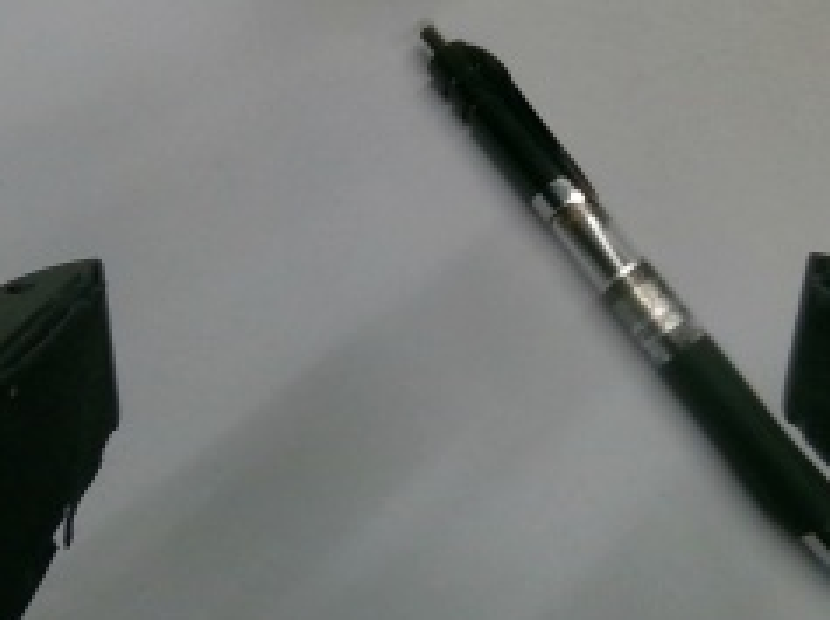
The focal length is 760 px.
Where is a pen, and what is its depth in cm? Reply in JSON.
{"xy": [789, 488], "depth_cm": 13.7}
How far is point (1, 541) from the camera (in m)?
0.069
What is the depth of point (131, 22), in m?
0.186
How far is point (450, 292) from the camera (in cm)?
15.9
